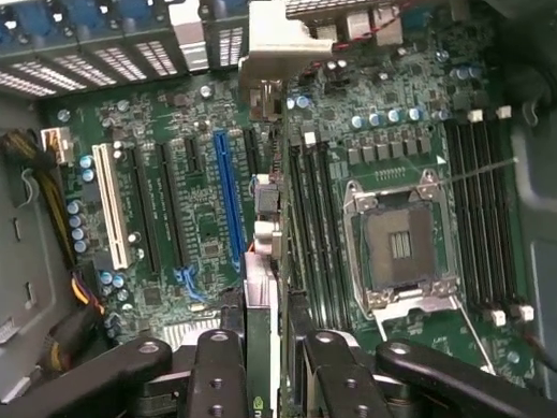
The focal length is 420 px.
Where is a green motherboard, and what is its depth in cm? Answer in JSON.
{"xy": [380, 116], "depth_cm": 29.8}
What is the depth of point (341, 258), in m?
0.300
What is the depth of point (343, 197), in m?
0.301
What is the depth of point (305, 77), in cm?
29.3
